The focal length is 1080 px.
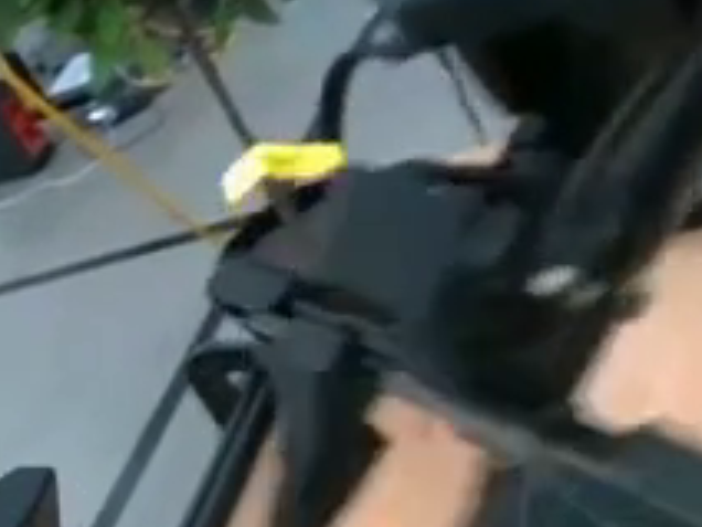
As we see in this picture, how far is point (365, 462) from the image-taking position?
1.113 feet

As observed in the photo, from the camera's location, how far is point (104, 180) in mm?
3957

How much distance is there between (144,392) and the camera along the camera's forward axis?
8.456 ft

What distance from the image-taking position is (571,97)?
0.287 m

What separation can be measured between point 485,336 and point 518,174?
45 millimetres

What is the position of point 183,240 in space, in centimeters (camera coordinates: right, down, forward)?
(-51.0, -6.8, 320.9)

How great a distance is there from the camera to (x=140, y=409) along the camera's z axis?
2.526m

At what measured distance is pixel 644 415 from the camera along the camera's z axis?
1.938ft

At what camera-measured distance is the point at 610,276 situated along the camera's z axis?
27.5 centimetres

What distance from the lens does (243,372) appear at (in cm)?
76.3

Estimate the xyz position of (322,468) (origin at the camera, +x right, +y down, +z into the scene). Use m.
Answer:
(-0.009, 0.064, 0.330)

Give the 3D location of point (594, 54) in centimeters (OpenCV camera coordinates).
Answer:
(5.8, -5.0, 27.8)

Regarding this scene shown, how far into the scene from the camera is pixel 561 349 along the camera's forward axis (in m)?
0.281
